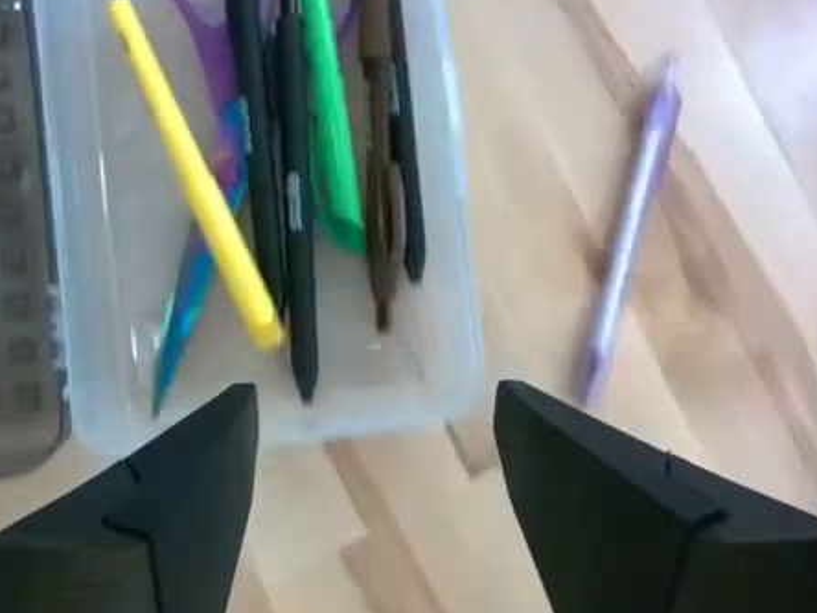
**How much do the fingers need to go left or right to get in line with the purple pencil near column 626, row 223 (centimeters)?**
Right by 10.5 centimeters

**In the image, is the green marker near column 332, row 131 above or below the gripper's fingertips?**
Above

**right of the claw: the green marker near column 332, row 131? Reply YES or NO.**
NO

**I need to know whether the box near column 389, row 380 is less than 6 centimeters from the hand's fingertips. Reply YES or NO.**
NO

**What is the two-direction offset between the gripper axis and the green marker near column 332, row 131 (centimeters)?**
Left by 1.1 centimeters and up by 4.2 centimeters

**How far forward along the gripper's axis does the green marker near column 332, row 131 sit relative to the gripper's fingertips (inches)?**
5.1 inches

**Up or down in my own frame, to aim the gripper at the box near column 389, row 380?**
Down

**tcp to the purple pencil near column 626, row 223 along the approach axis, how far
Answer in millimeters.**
139 millimeters

